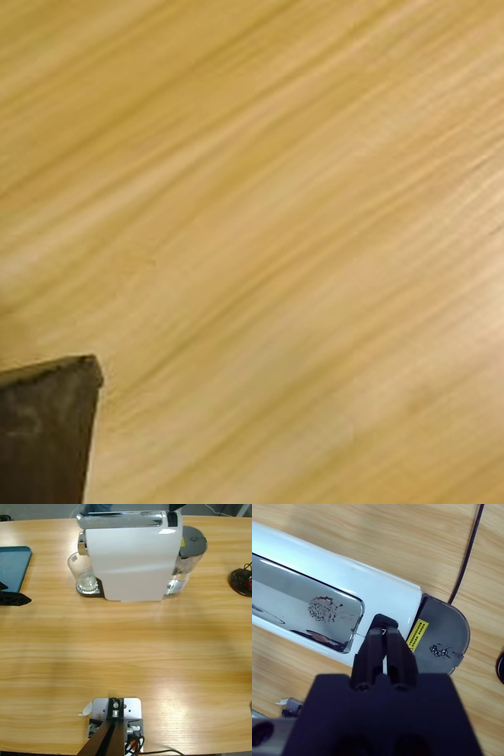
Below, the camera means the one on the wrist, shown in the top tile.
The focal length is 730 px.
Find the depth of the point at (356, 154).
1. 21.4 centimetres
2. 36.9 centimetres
1. 21.4 centimetres
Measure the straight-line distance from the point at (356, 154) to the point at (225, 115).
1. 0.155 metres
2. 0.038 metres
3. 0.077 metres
2. 0.038 metres
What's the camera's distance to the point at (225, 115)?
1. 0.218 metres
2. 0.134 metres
1. 0.218 metres
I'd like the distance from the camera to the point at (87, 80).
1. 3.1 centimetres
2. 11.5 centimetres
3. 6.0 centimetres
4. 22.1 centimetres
4. 22.1 centimetres
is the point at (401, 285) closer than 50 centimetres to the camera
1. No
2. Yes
2. Yes
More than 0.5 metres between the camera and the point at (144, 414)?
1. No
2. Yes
1. No
